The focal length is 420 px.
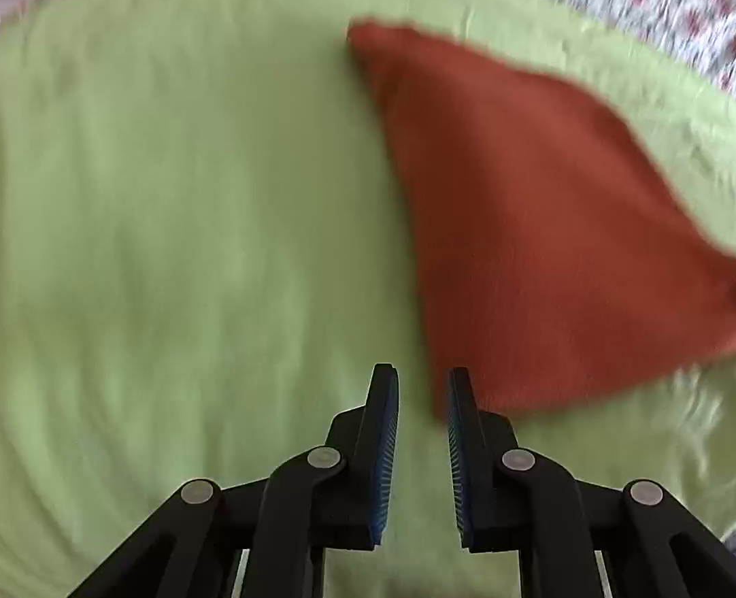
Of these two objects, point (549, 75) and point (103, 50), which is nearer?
point (103, 50)

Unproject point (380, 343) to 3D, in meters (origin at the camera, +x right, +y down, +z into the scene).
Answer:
(0.005, 0.019, 0.176)

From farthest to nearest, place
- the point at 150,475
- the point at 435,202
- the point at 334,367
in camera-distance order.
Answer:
the point at 435,202 > the point at 334,367 > the point at 150,475

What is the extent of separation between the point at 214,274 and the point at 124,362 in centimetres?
5.6

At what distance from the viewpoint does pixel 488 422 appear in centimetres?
9.1

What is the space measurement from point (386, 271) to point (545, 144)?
140 mm

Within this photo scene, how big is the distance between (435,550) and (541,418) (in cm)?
7.7

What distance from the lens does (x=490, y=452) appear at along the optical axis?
81mm

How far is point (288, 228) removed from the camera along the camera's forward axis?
0.656 ft

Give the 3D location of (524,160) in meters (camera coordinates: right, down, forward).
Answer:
(0.087, -0.078, 0.216)

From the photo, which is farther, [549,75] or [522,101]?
[549,75]

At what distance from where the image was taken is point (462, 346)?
167mm

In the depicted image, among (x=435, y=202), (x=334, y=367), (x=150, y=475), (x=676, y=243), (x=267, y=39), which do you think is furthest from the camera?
(x=267, y=39)

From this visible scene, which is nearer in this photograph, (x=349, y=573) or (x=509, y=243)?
(x=349, y=573)

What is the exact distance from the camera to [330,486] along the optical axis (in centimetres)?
7.3

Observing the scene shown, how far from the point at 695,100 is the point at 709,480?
0.67m

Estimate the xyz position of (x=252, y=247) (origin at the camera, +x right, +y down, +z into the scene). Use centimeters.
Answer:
(-5.4, -2.3, 18.8)

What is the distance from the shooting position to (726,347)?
19.7cm

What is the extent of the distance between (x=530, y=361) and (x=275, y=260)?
12.0 cm

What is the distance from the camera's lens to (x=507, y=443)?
0.08 metres

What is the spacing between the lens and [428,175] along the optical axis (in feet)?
0.67

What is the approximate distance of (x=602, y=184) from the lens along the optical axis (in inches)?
9.28

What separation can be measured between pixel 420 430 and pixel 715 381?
0.21m
